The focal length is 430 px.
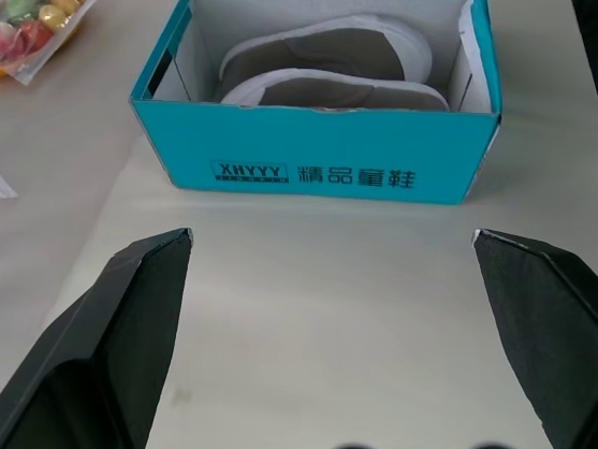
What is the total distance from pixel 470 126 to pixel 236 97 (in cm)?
14.0

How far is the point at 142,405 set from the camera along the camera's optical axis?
0.232ft

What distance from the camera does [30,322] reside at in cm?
25.1

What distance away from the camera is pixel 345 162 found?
9.90 inches

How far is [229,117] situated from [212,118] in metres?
0.010

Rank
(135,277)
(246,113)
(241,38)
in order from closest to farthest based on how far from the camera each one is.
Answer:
(135,277)
(246,113)
(241,38)

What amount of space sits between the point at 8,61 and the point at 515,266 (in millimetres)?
433

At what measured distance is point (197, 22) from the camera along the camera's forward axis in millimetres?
310

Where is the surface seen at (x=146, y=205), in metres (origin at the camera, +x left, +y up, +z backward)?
(0.102, 0.013, -0.284)

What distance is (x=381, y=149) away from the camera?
0.238 metres

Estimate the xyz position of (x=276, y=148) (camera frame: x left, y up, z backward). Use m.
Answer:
(0.013, 0.045, -0.249)

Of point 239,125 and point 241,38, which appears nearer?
point 239,125

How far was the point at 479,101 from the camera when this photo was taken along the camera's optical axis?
244 millimetres

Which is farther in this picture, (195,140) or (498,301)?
(195,140)

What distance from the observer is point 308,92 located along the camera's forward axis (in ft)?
0.849

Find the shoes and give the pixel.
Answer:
[332, 67]

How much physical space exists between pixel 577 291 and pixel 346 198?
0.209 meters

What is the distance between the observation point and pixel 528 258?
0.082m
